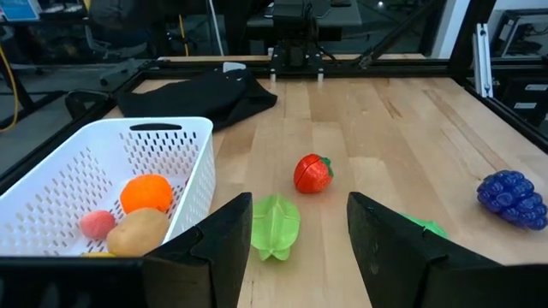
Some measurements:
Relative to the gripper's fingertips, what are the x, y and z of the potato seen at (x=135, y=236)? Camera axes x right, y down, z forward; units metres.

(-0.133, 0.051, 0.131)

